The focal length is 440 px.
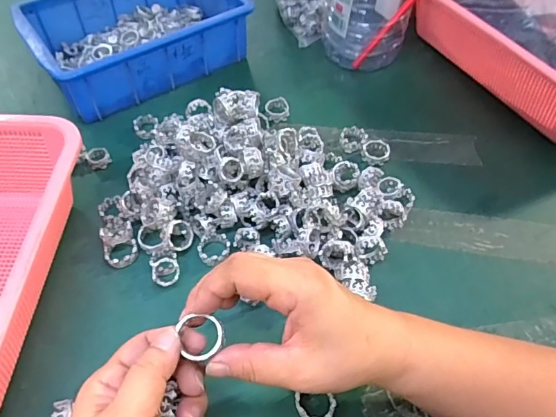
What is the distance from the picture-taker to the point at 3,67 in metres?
0.54

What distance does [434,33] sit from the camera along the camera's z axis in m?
0.54

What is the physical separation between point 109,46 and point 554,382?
1.735ft

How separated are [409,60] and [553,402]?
427 millimetres

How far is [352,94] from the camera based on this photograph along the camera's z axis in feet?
1.71

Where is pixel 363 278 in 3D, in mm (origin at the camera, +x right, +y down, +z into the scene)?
(67, 55, 344)

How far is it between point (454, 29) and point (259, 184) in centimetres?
29.4

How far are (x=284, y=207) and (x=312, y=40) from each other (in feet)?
0.95

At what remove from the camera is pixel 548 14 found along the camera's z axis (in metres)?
0.51

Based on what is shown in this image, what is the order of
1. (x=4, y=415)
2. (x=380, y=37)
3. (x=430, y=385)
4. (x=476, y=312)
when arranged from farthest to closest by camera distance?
(x=380, y=37) > (x=476, y=312) > (x=4, y=415) > (x=430, y=385)

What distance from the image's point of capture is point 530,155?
46.0cm

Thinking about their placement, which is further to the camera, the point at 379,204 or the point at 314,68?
the point at 314,68

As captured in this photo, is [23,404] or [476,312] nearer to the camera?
[23,404]

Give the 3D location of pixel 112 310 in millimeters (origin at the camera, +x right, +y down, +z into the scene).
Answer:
(-137, 85, 354)

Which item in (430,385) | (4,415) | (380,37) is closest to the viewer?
(430,385)

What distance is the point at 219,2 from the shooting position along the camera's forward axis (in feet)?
1.79

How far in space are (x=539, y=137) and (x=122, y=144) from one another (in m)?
0.44

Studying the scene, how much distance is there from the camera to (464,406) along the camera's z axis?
25.1 cm

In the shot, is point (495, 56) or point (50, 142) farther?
point (495, 56)

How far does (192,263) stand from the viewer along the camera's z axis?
14.82 inches

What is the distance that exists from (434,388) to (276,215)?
18.4 centimetres

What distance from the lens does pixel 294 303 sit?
231 mm

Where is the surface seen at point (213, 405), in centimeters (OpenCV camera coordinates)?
(-4.6, 14.0, 30.7)
